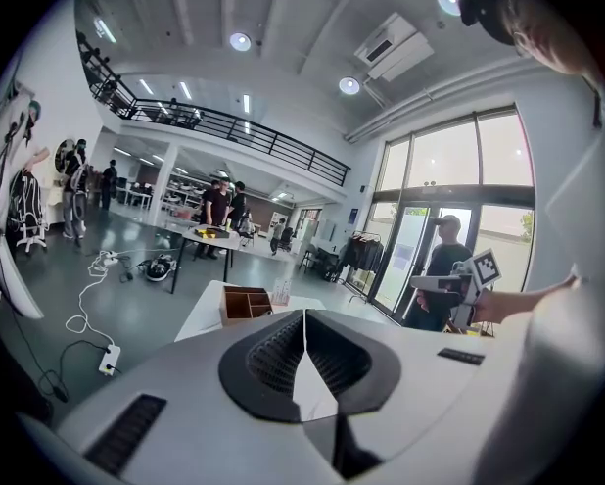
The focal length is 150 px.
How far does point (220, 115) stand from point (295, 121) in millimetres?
2297

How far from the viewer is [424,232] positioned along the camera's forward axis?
7.856 ft

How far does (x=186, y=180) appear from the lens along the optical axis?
11.459 ft

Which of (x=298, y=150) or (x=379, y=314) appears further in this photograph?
(x=298, y=150)

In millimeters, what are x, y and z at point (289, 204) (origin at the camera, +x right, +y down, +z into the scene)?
(-573, -1661, 6273)

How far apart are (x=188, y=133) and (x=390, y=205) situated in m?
5.62

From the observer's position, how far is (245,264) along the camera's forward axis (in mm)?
3261

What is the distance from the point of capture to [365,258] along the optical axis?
3050mm

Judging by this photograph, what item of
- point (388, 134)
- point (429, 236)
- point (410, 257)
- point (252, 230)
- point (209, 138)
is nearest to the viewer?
point (429, 236)

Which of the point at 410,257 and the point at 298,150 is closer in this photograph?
the point at 410,257

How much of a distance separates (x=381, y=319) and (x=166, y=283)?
3.55 metres

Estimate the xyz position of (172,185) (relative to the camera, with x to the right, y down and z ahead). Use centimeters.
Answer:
(-356.1, -154.0, 312.1)

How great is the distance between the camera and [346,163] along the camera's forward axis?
4.59m

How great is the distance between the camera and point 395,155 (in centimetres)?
348.1

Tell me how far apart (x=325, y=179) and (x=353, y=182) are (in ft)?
3.17

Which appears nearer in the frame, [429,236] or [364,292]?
[429,236]

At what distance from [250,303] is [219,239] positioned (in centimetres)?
141.1

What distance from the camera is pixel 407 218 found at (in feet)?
9.19

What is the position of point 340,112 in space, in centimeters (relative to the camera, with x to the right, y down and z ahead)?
(130.3, -445.0, 397.6)

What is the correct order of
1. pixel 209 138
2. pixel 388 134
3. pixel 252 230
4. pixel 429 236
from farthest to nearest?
pixel 252 230 → pixel 388 134 → pixel 209 138 → pixel 429 236

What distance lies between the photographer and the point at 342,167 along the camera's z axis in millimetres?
4615

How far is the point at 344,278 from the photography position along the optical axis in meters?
4.09

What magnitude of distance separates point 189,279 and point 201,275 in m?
0.24
